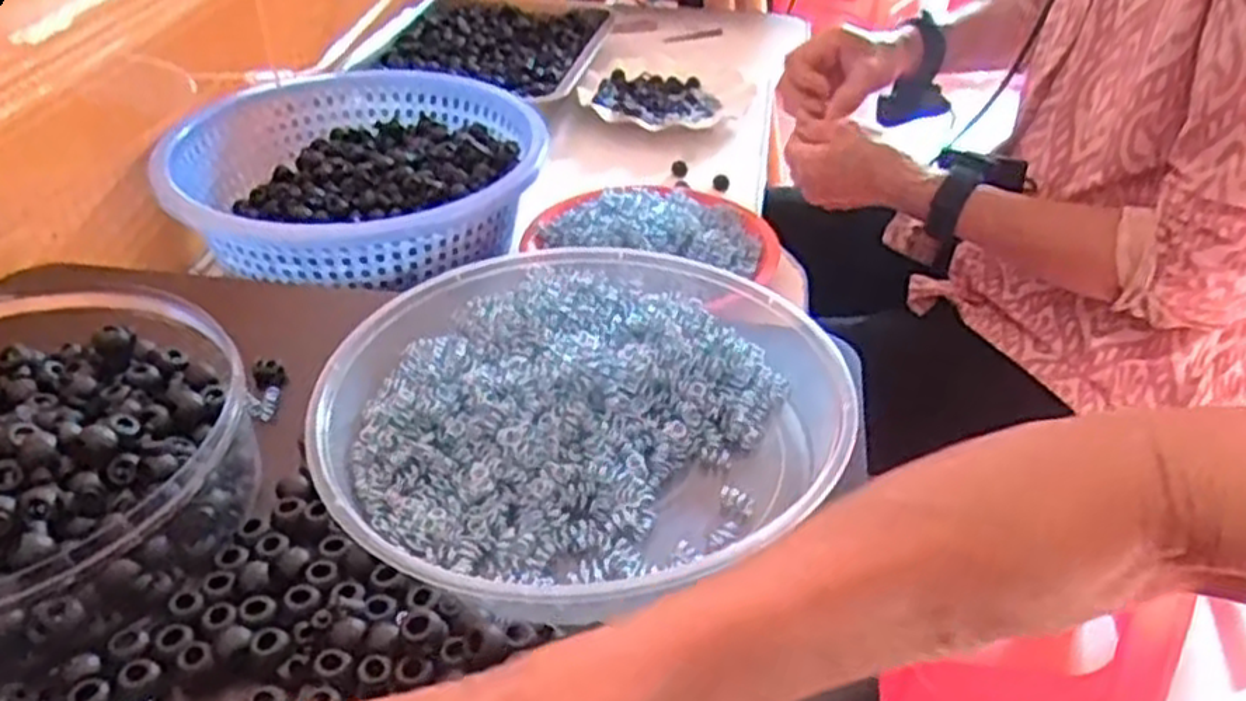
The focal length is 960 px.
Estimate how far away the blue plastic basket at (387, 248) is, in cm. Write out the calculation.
Endpoints: (148, 163), (544, 163)
Actual span: about 30.0 cm
Span in the image = 544 - 148 = 396 px
Distance from the camera = focal length * actual span / span in the image = 960 * 30.0 / 396 = 72.7 cm
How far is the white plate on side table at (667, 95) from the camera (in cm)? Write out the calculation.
Endpoints: (577, 90), (747, 108)
Actual span: about 17.9 cm
Span in the image = sqrt((747 - 577)^2 + (108 - 90)^2) = 171 px
Distance from the camera = focal length * actual span / span in the image = 960 * 17.9 / 171 = 100.5 cm
